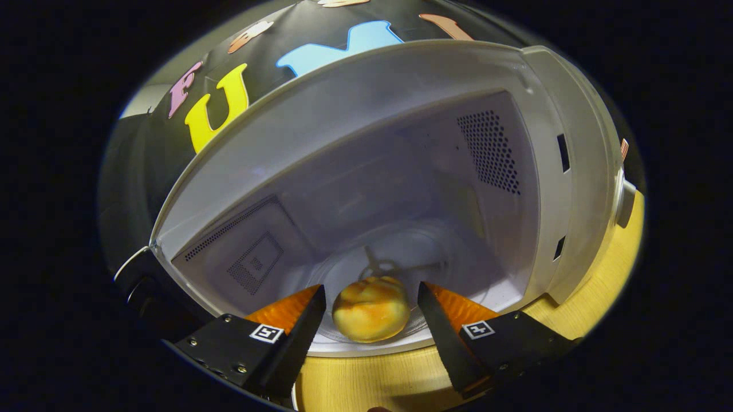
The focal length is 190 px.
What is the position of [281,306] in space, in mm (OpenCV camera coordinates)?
(-60, 71, 100)

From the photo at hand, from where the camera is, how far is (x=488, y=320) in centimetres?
6.8

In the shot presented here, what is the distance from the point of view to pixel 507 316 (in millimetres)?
66

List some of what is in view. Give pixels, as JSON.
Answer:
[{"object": "wooden table", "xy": [607, 268]}, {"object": "microwave", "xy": [401, 171]}, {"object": "glass plate", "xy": [418, 258]}, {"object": "bun", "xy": [371, 309]}, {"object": "open door", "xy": [146, 280]}]

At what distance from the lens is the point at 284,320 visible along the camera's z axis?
0.275ft

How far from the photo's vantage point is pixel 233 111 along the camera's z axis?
34.1 centimetres

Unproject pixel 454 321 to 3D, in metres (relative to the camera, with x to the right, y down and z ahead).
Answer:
(0.046, 0.069, 0.081)

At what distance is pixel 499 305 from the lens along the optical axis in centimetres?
12.7

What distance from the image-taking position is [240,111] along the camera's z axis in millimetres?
346

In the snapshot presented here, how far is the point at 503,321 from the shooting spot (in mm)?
63

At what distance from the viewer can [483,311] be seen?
3.33 inches
